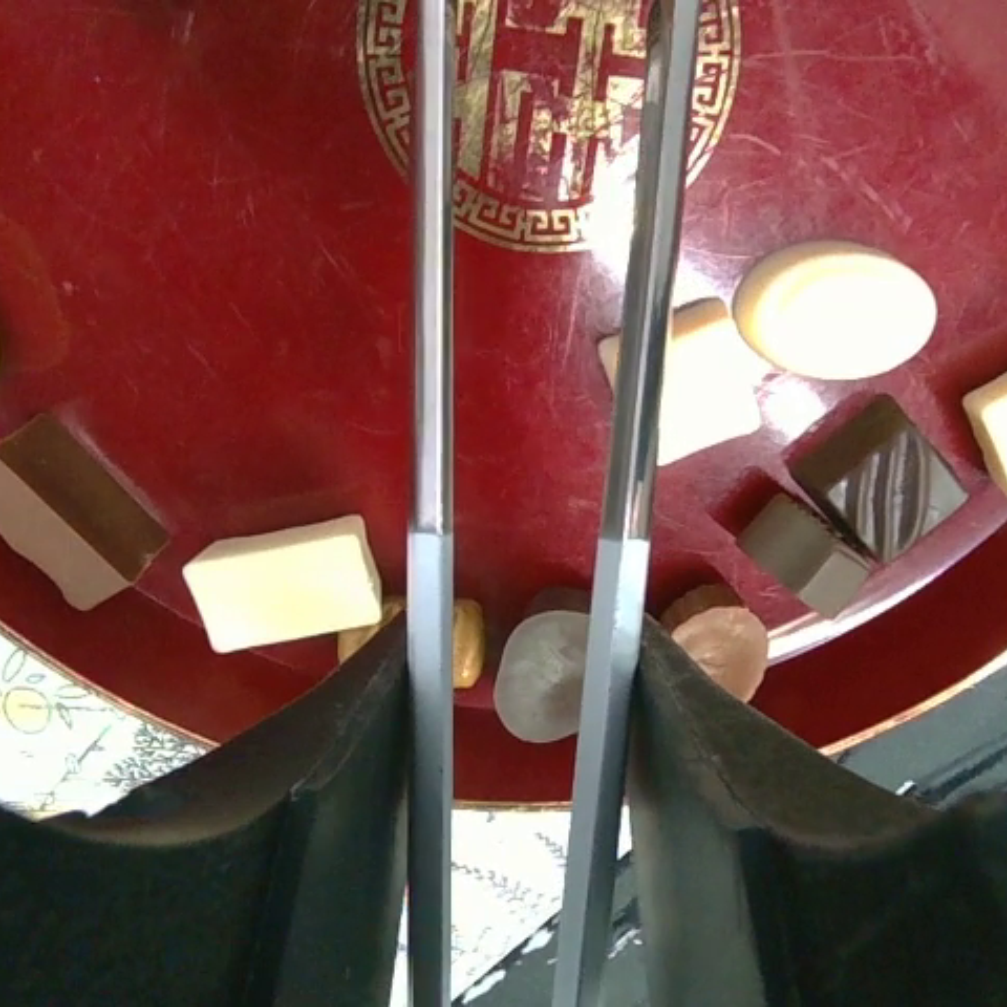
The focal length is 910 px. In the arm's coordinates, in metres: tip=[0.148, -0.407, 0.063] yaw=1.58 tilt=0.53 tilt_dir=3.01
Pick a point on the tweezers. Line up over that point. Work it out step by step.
Tweezers: at (431, 315)
Where the gripper would land: (511, 520)
Gap right in the picture ≈ -0.014 m
Gap up in the picture ≈ 0.052 m
Picture right, in the arm's axes = (cos(yaw), sin(yaw)) = (cos(1.58), sin(1.58)) = (-0.009, 1.000)
Picture up, in the arm's axes = (-sin(yaw), cos(yaw)) = (-1.000, -0.009)
Move = gap right × picture right + gap up × picture up = -0.014 × (-0.009, 1.000) + 0.052 × (-1.000, -0.009) = (-0.052, -0.014) m
Target = tip + move = (0.148, -0.407) + (-0.052, -0.014) = (0.096, -0.421) m
Length of the move = √((-0.052)² + (-0.014)²) = 0.054 m
Lined up to begin with (within 0.02 m)? 0.054 ≥ 0.02, so no
